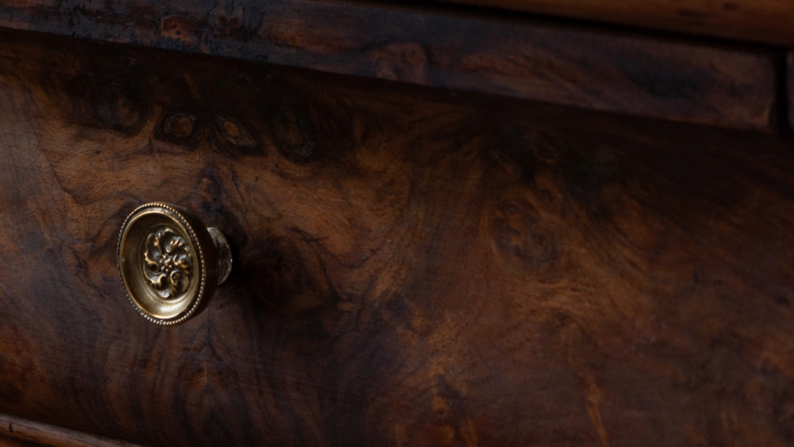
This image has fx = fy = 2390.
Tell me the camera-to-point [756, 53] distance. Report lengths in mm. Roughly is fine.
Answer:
504
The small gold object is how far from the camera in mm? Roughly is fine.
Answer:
557
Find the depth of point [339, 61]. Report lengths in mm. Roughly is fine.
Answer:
531
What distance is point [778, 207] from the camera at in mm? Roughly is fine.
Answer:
514
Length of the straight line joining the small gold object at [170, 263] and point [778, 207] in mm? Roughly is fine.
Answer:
140
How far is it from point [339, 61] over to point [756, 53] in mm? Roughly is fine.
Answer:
91
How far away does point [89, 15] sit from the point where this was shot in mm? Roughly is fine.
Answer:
552
